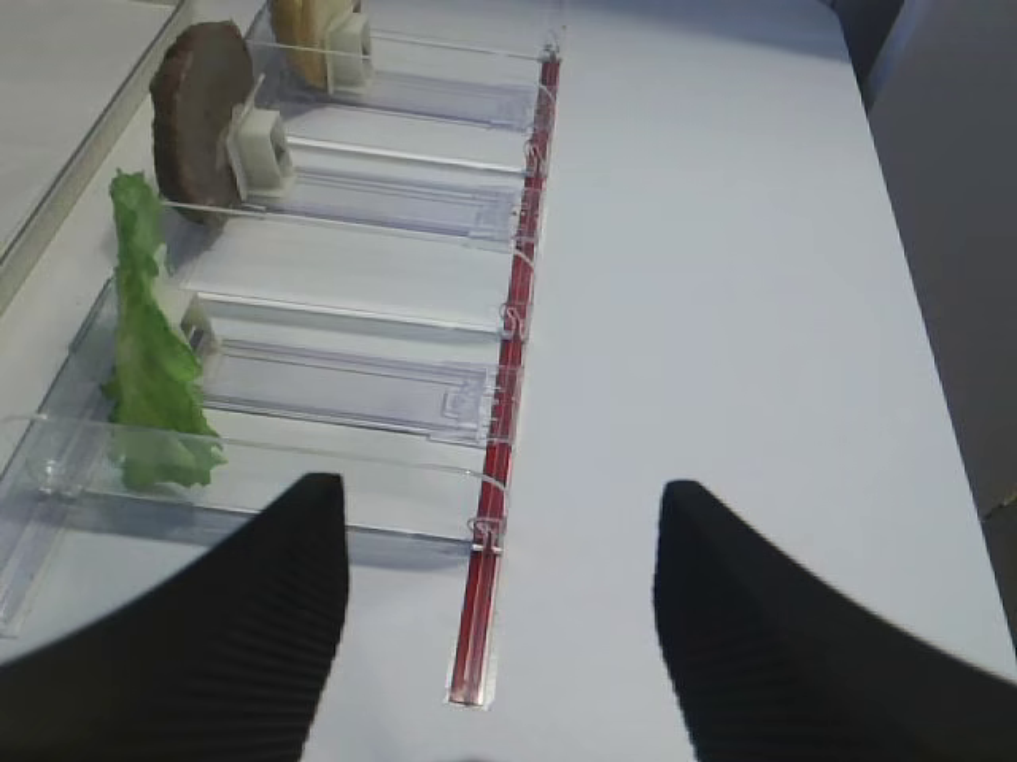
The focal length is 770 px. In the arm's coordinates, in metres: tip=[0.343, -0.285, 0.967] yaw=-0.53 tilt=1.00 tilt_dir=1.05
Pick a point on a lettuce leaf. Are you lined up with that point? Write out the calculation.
Lettuce leaf: at (153, 389)
Going straight down, the gripper lands at: (512, 727)
Offset right in the picture: about -0.122 m
Offset up in the picture: about 0.093 m
Picture right, in the arm's axes = (cos(yaw), sin(yaw)) = (cos(-0.53), sin(-0.53)) = (0.863, -0.506)
Picture up, in the arm's axes = (-sin(yaw), cos(yaw)) = (0.506, 0.863)
Move = offset right * picture right + offset up * picture up = -0.122 * (0.863, -0.506) + 0.093 * (0.506, 0.863) = (-0.058, 0.142) m
New position = tip + move = (0.343, -0.285) + (-0.058, 0.142) = (0.285, -0.143) m
Distance to move = sqrt((-0.058)^2 + 0.142^2) = 0.153 m
Lined up (within 0.02 m)? 0.153 >= 0.02, so no
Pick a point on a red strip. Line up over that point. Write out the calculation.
Red strip: at (479, 607)
Going straight down, the gripper lands at: (512, 727)
Offset right in the picture: about -0.012 m
Offset up in the picture: about 0.039 m
Picture right, in the arm's axes = (cos(yaw), sin(yaw)) = (cos(-0.53), sin(-0.53)) = (0.863, -0.506)
Picture up, in the arm's axes = (-sin(yaw), cos(yaw)) = (0.506, 0.863)
Move = offset right * picture right + offset up * picture up = -0.012 * (0.863, -0.506) + 0.039 * (0.506, 0.863) = (0.009, 0.040) m
New position = tip + move = (0.343, -0.285) + (0.009, 0.040) = (0.352, -0.245) m
Distance to move = sqrt(0.009^2 + 0.040^2) = 0.041 m
Already lined up (within 0.02 m)? 0.041 >= 0.02, so no
